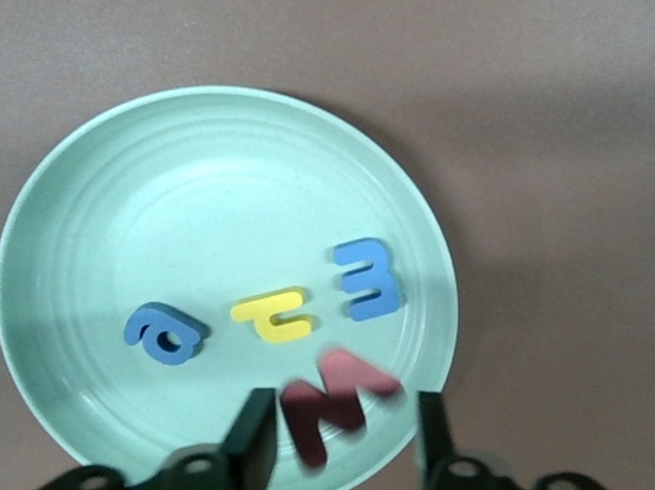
Between pixel (543, 416) and pixel (594, 96), the one lying at greater depth is pixel (543, 416).
Weighing pixel (632, 484) against pixel (245, 422) for camera distance, the nearer is pixel (245, 422).
The straight-line distance between pixel (59, 381) and pixel (483, 328) is 20.2 cm.
Pixel (632, 484) and pixel (143, 261) sit about 27.9 cm from each other.
Relative to the camera, pixel (59, 381) sits at a depth of 27.6 cm.
The segment joining pixel (594, 96) and pixel (245, 422) has a length of 20.5 cm.
Pixel (483, 328) has a depth from the camera of 27.5 cm.
Pixel (143, 261) appears at a camera distance of 27.1 cm.
